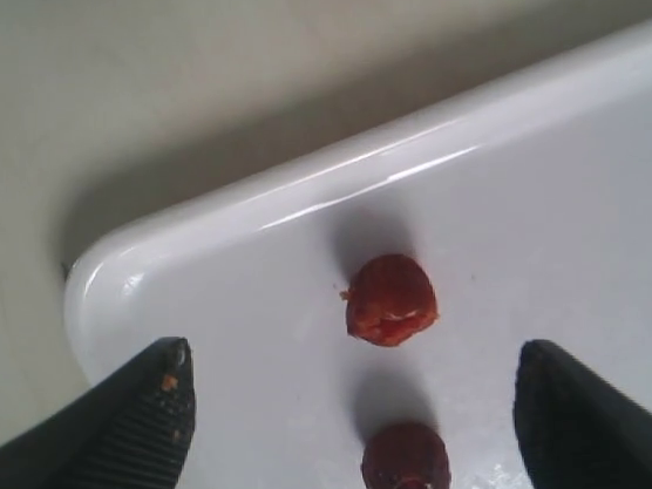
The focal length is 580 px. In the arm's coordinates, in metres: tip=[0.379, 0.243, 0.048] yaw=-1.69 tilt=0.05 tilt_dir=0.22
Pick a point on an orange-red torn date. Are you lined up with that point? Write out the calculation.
Orange-red torn date: pixel (389, 298)
Where the gripper would land: (353, 270)
Error right in the image ~ 0.011 m
Error up in the image ~ -0.004 m
Image right, in the arm's axes = (cos(yaw), sin(yaw)) = (cos(-1.69), sin(-1.69)) = (-0.119, -0.993)
Image up, in the arm's axes = (-sin(yaw), cos(yaw)) = (0.993, -0.119)
Move = error right * image right + error up * image up = 0.011 * (-0.119, -0.993) + (-0.004) * (0.993, -0.119) = (-0.005, -0.010) m
Target = tip + move = (0.379, 0.243) + (-0.005, -0.010) = (0.374, 0.233) m
Length of the move = sqrt((-0.005)**2 + (-0.010)**2) = 0.011 m
Lined up (within 0.02 m)? 0.011 < 0.02, so yes
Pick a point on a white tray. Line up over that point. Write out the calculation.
White tray: pixel (591, 150)
Where the gripper would land: (353, 270)
Error right in the image ~ 0.069 m
Error up in the image ~ 0.035 m
Image right, in the arm's axes = (cos(yaw), sin(yaw)) = (cos(-1.69), sin(-1.69)) = (-0.119, -0.993)
Image up, in the arm's axes = (-sin(yaw), cos(yaw)) = (0.993, -0.119)
Move = error right * image right + error up * image up = 0.069 * (-0.119, -0.993) + 0.035 * (0.993, -0.119) = (0.027, -0.073) m
Target = tip + move = (0.379, 0.243) + (0.027, -0.073) = (0.406, 0.170) m
Length of the move = sqrt(0.027**2 + (-0.073)**2) = 0.078 m
Already lined up (within 0.02 m)? 0.078 >= 0.02, so no
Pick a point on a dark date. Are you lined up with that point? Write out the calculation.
Dark date: pixel (406, 469)
Where the gripper would land: (353, 270)
Error right in the image ~ 0.017 m
Error up in the image ~ -0.060 m
Image right, in the arm's axes = (cos(yaw), sin(yaw)) = (cos(-1.69), sin(-1.69)) = (-0.119, -0.993)
Image up, in the arm's axes = (-sin(yaw), cos(yaw)) = (0.993, -0.119)
Move = error right * image right + error up * image up = 0.017 * (-0.119, -0.993) + (-0.060) * (0.993, -0.119) = (-0.062, -0.010) m
Target = tip + move = (0.379, 0.243) + (-0.062, -0.010) = (0.317, 0.233) m
Length of the move = sqrt((-0.062)**2 + (-0.010)**2) = 0.063 m
Lined up (within 0.02 m)? 0.063 >= 0.02, so no
